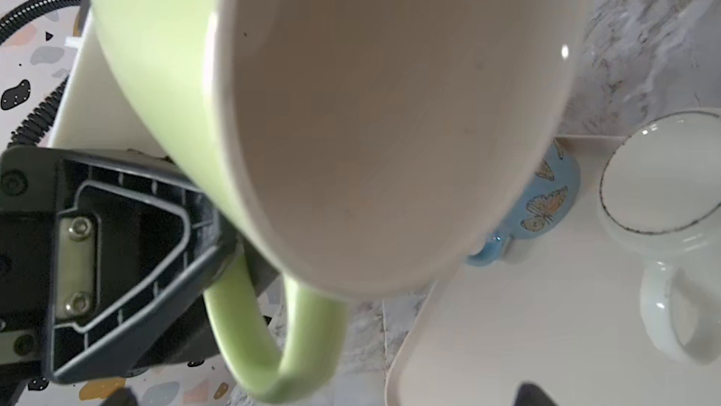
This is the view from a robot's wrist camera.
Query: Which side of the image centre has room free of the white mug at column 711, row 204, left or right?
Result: Left
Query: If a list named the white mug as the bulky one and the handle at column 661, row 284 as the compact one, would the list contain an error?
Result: No
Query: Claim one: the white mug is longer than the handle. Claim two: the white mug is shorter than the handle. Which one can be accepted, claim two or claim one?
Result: Claim one
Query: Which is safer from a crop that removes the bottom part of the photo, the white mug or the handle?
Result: The white mug
